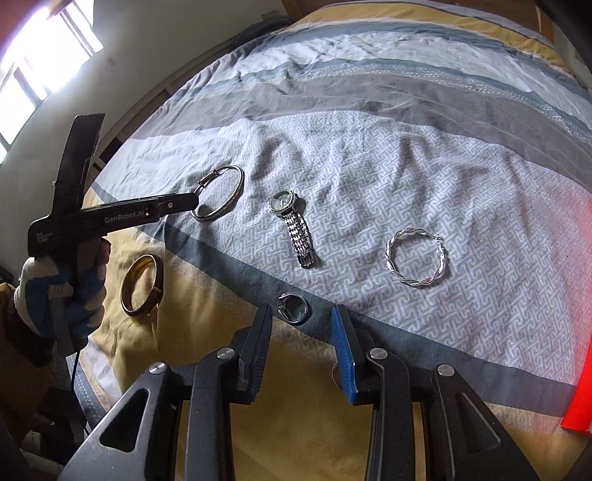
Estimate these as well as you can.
the point at column 387, row 268 z-depth: 13 cm
depth of the point at column 249, row 274: 16 cm
further back: the point at column 357, row 124 or the point at column 290, row 431: the point at column 357, row 124
the point at column 473, row 191 depth: 13 cm
